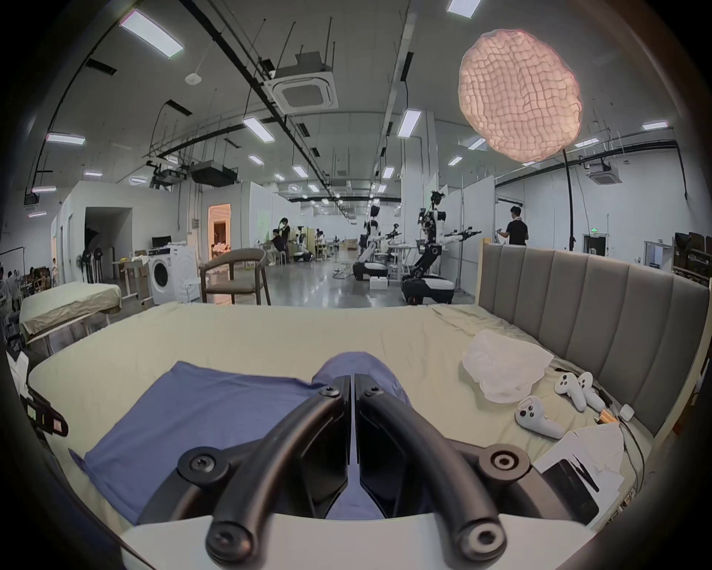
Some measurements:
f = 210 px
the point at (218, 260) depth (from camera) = 5.9 feet
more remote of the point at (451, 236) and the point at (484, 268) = The point at (451, 236)
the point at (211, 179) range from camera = 17.9 feet
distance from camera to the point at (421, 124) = 16.6 feet
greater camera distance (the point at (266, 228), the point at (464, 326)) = The point at (266, 228)
